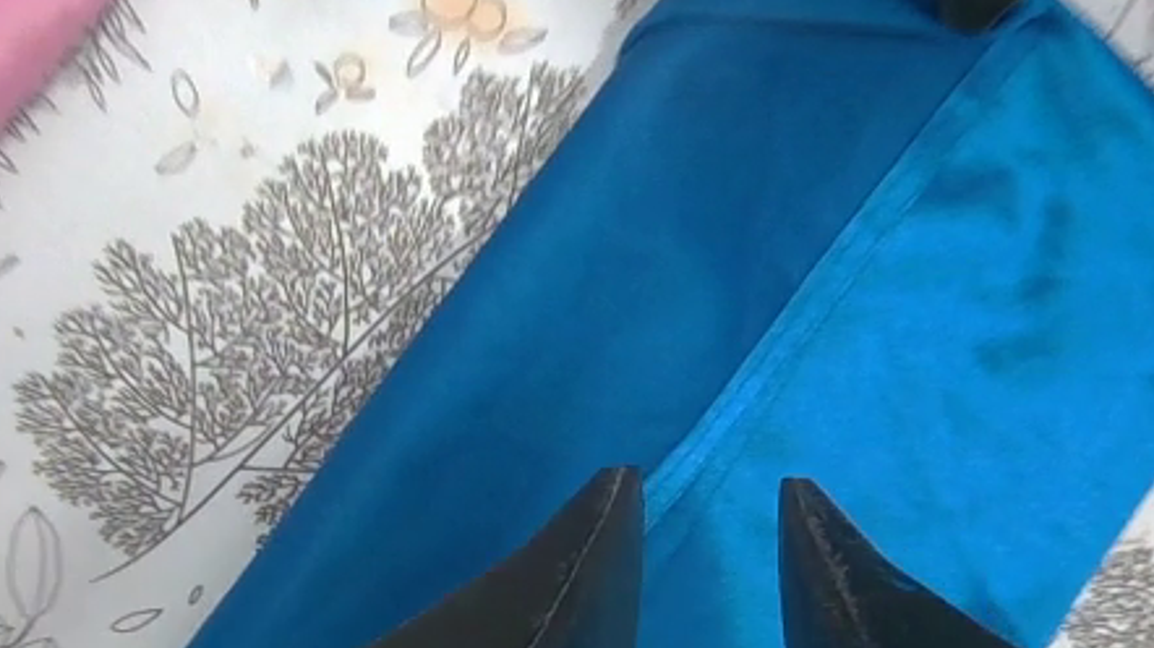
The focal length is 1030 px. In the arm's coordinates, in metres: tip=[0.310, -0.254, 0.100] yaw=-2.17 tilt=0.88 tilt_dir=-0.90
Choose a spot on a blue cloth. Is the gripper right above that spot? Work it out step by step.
Blue cloth: at (860, 246)
Where the gripper would land: (602, 443)
Error right in the picture ≈ 0.059 m
Error up in the picture ≈ 0.041 m
Picture right, in the arm's axes = (cos(yaw), sin(yaw)) = (cos(-2.17), sin(-2.17)) = (-0.564, -0.826)
Picture up, in the arm's axes = (-sin(yaw), cos(yaw)) = (0.826, -0.564)
Move = error right * picture right + error up * picture up = 0.059 * (-0.564, -0.826) + 0.041 * (0.826, -0.564) = (0.001, -0.072) m
New position = tip + move = (0.310, -0.254) + (0.001, -0.072) = (0.311, -0.326) m
Distance to move = sqrt(0.001^2 + (-0.072)^2) = 0.072 m
Lined up (within 0.02 m)? 0.072 >= 0.02, so no
